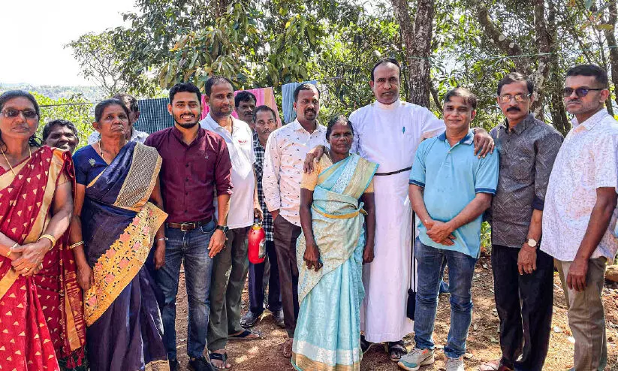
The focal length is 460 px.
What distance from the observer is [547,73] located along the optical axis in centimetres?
531

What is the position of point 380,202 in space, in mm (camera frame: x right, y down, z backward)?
(551, 130, -3518)

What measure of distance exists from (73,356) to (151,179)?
1.21 metres

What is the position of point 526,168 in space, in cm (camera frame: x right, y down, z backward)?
(142, -11, -297)

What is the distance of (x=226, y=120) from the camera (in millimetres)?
3852

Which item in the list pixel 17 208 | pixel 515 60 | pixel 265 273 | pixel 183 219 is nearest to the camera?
pixel 17 208

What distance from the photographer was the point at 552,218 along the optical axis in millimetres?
2785

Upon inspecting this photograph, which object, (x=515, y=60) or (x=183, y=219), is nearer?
(x=183, y=219)

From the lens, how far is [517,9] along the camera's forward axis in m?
6.93

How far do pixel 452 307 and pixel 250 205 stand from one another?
1758 millimetres

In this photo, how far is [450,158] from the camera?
317 centimetres

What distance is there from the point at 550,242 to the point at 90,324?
2.92 m

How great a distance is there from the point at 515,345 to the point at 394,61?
2262 millimetres

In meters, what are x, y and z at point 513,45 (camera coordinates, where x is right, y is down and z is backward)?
(2.70, -1.84, -6.00)

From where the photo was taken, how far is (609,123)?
258 cm

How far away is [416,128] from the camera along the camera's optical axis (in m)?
3.62

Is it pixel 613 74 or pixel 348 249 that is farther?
pixel 613 74

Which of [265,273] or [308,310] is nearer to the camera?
[308,310]

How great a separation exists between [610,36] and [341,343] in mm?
6216

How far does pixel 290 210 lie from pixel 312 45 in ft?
12.3

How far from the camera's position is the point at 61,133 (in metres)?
3.35

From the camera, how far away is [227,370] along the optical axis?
3545 mm

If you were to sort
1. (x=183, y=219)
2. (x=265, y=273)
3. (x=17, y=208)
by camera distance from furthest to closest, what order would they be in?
1. (x=265, y=273)
2. (x=183, y=219)
3. (x=17, y=208)
